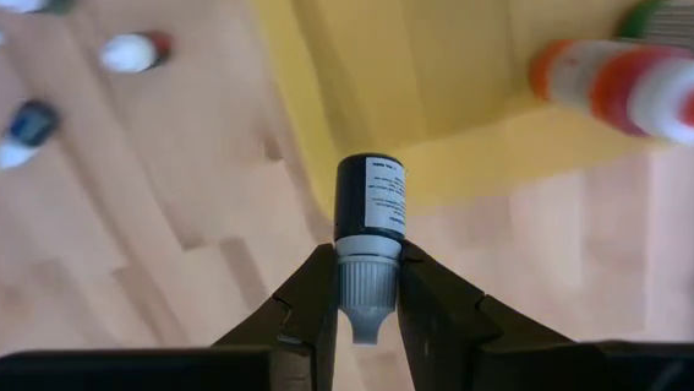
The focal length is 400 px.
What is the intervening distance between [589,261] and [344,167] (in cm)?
24.8

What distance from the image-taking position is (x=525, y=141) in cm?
24.4

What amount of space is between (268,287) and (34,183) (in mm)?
166

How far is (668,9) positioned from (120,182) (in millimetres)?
311

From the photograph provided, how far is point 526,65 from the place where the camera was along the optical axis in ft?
0.741

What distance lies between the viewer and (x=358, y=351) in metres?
0.310

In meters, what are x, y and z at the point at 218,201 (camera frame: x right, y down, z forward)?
(-0.084, 0.004, 0.256)

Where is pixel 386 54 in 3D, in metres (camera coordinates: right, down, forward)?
(0.022, -0.078, 0.222)

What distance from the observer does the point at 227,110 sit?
23.2 centimetres

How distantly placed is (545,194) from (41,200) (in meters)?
0.329

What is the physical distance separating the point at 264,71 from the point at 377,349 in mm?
220

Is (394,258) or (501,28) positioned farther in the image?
(501,28)

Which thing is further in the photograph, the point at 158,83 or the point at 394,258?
the point at 158,83

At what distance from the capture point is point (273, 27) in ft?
0.705

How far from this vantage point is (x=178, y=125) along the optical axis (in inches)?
9.25

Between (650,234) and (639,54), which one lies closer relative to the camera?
(639,54)

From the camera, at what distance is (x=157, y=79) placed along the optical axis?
224 mm

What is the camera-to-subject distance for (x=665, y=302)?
0.970ft

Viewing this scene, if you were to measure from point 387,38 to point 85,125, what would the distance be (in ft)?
0.610

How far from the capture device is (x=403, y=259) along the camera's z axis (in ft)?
0.327

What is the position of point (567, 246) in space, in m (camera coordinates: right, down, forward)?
(0.151, 0.035, 0.275)

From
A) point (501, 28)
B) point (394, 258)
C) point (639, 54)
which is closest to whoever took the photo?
point (394, 258)

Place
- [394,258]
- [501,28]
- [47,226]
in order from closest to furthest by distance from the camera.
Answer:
1. [394,258]
2. [501,28]
3. [47,226]
